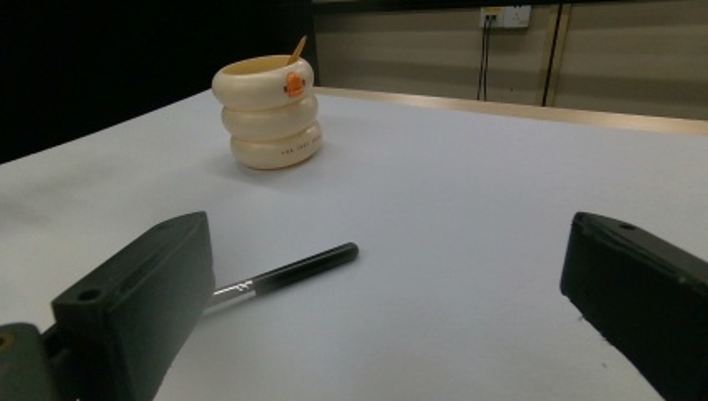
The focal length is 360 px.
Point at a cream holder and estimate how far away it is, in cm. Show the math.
Position in the image: (261, 87)
Endpoints: (222, 119), (318, 105)
Size in pixels = sqrt((318 - 222)^2 + (119 - 105)^2) = 97 px
True size ≈ 9.8 cm
Distance from the camera = focal length * true size / size in pixels = 360 * 9.8 / 97 = 36.4 cm
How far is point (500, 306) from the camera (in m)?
0.21
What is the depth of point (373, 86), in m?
1.72
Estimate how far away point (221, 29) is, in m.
1.13
